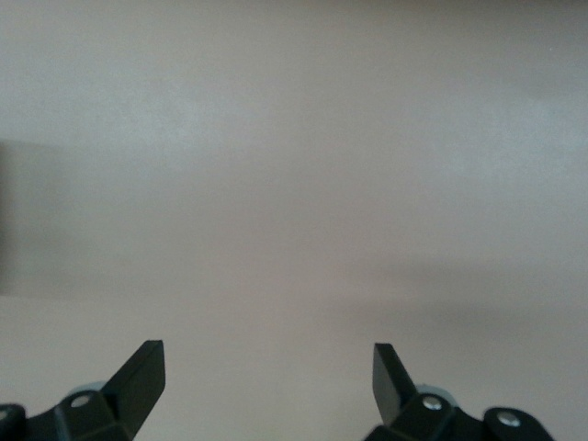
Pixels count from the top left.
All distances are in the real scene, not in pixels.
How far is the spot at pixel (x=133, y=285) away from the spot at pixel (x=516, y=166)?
641 millimeters.
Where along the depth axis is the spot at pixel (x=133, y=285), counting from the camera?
583 millimeters.
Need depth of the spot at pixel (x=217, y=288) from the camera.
581 millimeters.
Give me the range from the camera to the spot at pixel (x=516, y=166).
549 millimeters.
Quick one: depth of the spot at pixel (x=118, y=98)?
545 millimeters.
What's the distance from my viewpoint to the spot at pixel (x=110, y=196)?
565 millimeters.
